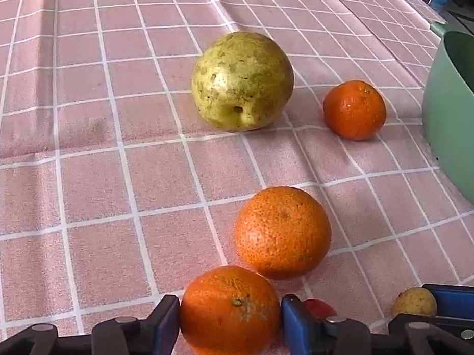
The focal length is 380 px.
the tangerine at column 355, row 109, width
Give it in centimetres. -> Around 4.5 cm.
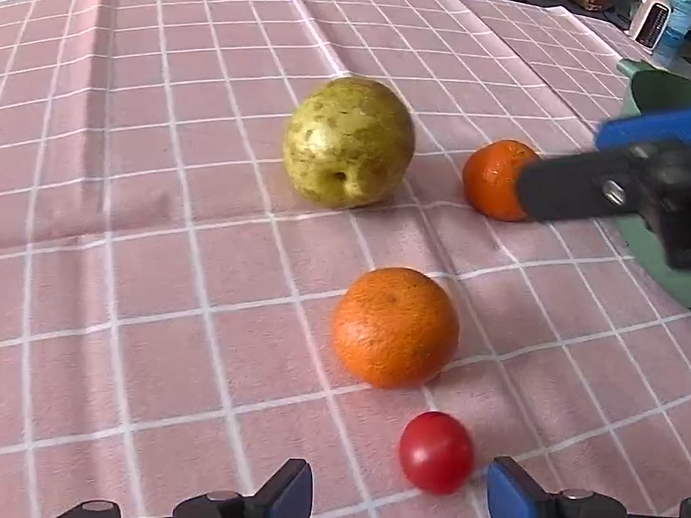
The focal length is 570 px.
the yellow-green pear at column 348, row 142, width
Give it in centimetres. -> Around 6.1 cm.
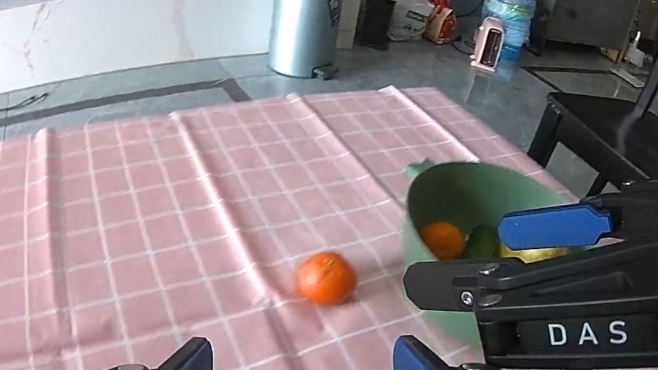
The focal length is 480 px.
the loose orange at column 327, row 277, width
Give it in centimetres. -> Around 5.0 cm.
